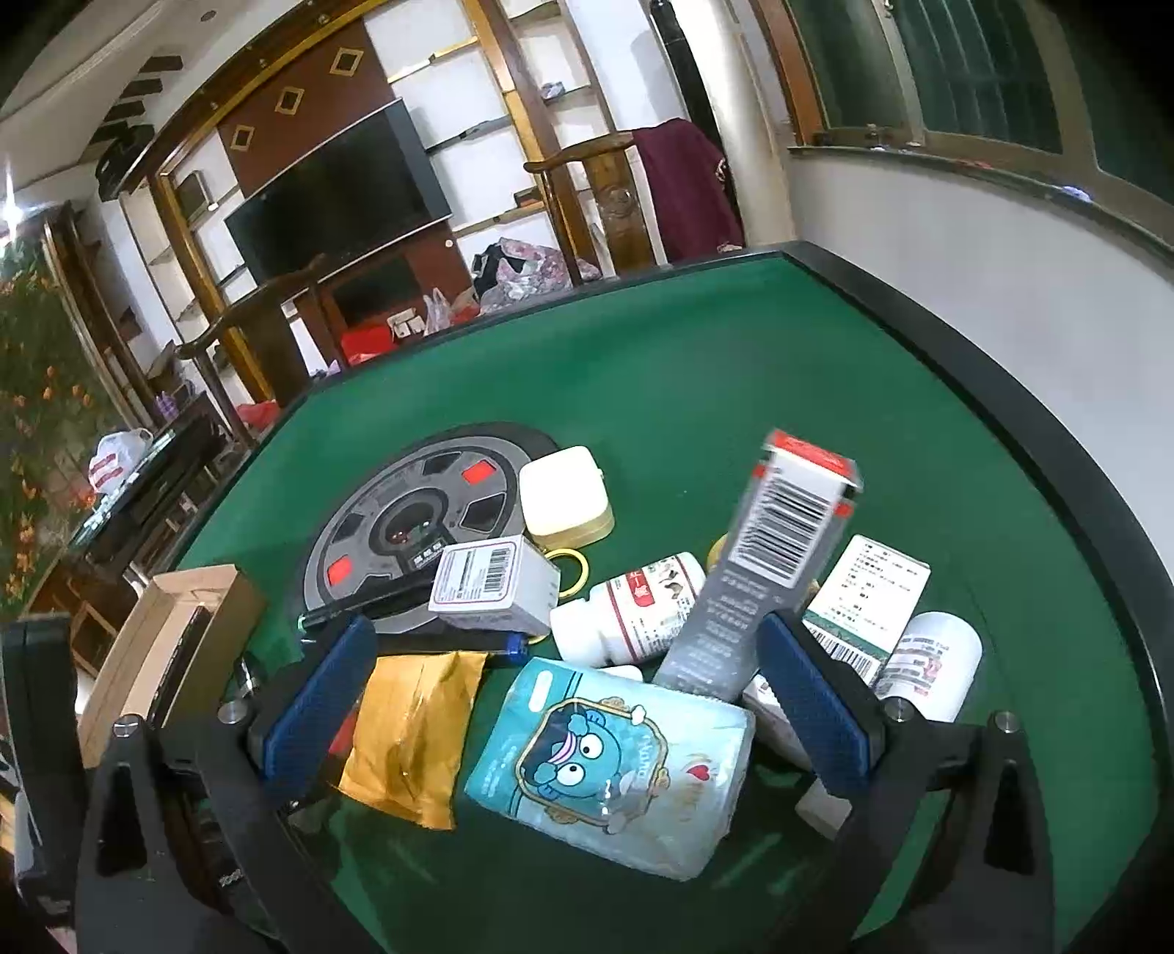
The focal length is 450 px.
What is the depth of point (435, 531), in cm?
28.5
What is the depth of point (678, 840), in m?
0.088
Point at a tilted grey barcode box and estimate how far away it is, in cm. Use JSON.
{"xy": [771, 573], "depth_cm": 10.9}
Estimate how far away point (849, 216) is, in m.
1.186
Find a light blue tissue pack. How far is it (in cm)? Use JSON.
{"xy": [608, 764], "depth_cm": 10.7}
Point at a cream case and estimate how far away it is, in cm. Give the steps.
Pixel: (565, 492)
Edge pixels: (523, 511), (605, 489)
Size in pixels = √((605 − 523)² + (511 − 489)²) = 85 px
True size ≈ 4.5 cm
Depth = focal length × true size / size in pixels = 450 × 4.5 / 85 = 23.8 cm
